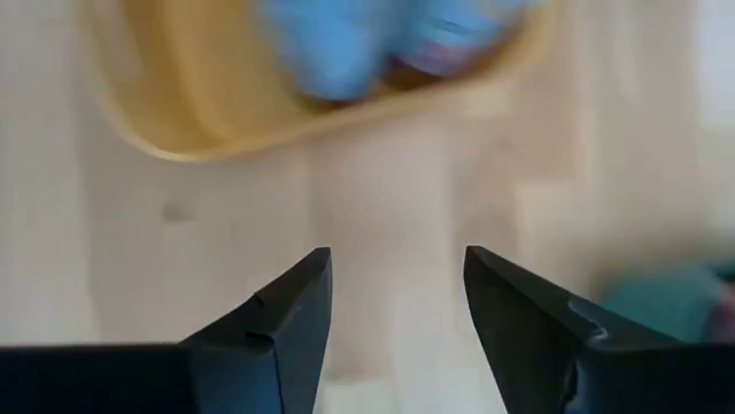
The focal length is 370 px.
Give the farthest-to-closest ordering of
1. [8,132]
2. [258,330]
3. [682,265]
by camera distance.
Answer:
[682,265]
[8,132]
[258,330]

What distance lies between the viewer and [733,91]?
27.0cm

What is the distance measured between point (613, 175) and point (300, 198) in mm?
223

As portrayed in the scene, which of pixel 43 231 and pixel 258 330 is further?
pixel 43 231

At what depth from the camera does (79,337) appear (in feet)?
0.779

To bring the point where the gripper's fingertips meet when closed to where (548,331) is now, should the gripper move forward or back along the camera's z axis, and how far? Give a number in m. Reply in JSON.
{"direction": "back", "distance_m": 0.041}

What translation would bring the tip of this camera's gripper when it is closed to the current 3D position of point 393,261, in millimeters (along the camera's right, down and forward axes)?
(7, 18, 144)

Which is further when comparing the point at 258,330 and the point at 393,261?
the point at 393,261

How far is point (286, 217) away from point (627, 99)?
0.256m

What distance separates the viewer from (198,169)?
0.791ft

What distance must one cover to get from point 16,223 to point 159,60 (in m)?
0.137

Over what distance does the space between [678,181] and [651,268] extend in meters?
0.067

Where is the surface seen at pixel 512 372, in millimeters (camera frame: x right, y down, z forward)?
(32, 36, 82)

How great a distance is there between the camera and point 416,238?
0.832 ft

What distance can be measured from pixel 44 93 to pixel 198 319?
17.3 centimetres

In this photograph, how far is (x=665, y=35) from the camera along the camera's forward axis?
26.6 cm

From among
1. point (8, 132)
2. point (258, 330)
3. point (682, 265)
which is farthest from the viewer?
point (682, 265)

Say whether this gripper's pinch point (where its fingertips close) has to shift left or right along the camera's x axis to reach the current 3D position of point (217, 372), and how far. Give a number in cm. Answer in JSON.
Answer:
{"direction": "left", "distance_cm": 2.7}

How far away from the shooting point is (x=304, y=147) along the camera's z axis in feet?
0.808

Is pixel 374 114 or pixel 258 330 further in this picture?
pixel 374 114

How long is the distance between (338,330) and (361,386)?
0.042 meters

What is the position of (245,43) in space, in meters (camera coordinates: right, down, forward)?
(-0.079, -0.107, 0.240)

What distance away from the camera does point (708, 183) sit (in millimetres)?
270

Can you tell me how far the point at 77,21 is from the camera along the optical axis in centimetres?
23.3

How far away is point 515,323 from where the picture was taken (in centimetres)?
8.0

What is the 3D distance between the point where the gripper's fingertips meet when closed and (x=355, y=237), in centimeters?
14.2

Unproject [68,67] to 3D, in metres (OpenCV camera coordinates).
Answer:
(-0.190, -0.090, 0.233)
